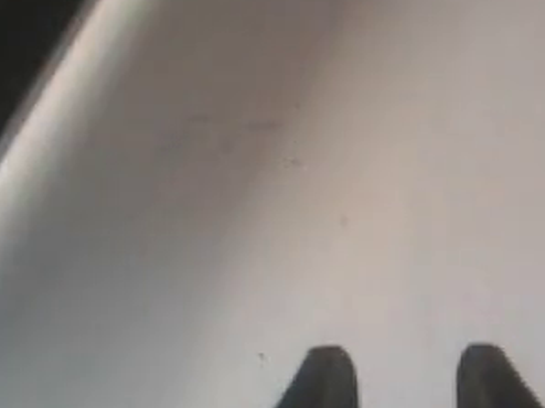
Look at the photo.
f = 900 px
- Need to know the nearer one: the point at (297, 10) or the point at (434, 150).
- The point at (434, 150)
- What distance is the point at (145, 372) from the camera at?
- 35.7 cm
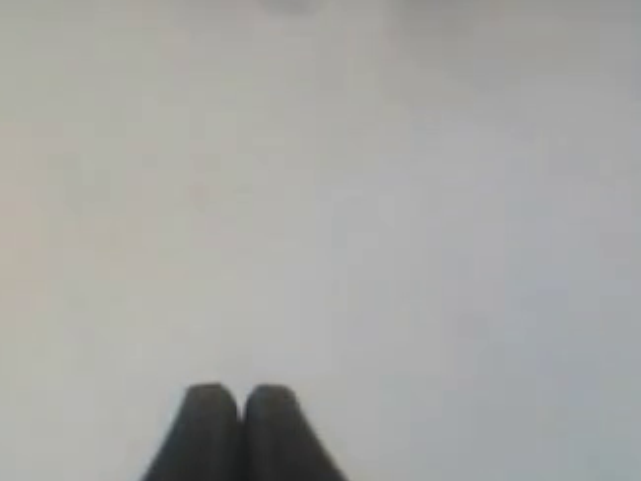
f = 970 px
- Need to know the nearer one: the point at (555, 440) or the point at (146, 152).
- The point at (555, 440)
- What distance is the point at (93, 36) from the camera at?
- 37.6 cm
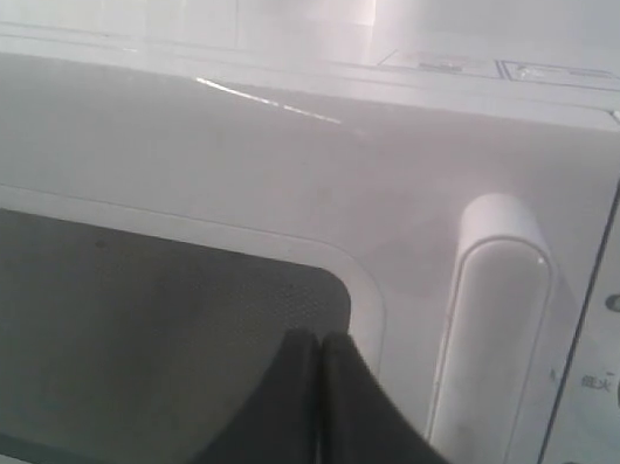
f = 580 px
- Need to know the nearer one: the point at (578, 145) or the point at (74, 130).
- The point at (578, 145)
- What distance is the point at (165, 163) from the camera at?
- 16.7 cm
